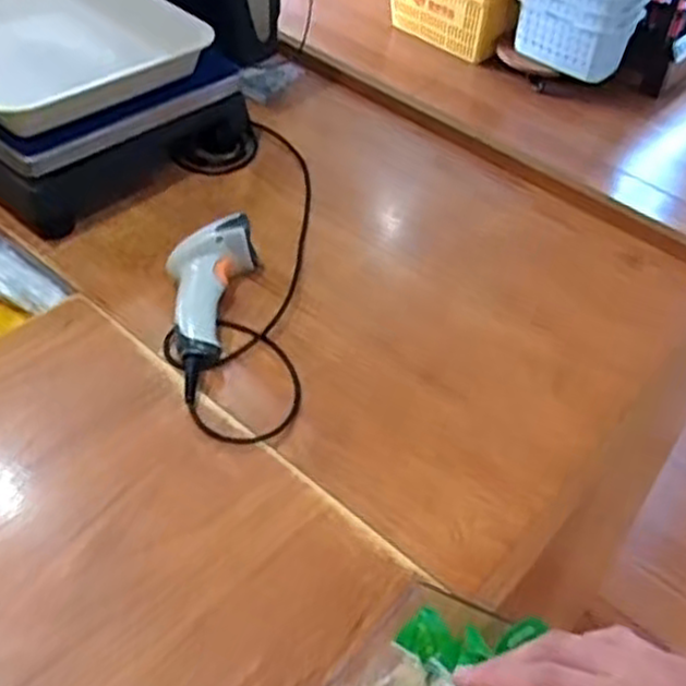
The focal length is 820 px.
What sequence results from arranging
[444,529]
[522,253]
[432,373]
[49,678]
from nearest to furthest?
[49,678]
[444,529]
[432,373]
[522,253]

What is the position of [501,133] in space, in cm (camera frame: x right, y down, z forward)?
(51.2, -67.5, 260.2)

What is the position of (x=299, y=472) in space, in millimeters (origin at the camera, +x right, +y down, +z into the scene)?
(-34, 105, 675)

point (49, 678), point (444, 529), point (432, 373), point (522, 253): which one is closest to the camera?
point (49, 678)

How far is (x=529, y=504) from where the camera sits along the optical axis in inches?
25.94

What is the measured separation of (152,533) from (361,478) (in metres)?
0.167

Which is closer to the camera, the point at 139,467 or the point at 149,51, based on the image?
the point at 139,467

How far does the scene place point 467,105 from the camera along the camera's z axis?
2488mm

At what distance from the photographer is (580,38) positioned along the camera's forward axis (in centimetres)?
248.0

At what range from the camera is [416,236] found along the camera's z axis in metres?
0.874

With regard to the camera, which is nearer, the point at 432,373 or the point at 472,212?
the point at 432,373

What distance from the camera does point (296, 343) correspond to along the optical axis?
2.532 feet

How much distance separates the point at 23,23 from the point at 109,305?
365 mm

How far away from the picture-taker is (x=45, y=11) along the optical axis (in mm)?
946

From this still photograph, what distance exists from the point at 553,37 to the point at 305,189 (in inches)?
76.05

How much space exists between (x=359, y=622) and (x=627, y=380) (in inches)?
13.35

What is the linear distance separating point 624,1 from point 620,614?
1.789 m

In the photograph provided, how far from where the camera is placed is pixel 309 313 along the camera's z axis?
79.9 centimetres

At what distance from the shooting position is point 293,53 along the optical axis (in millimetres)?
1130

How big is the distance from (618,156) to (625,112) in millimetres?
144

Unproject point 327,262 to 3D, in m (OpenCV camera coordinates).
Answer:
(-0.015, -0.085, 0.867)

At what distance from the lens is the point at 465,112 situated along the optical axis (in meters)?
2.516
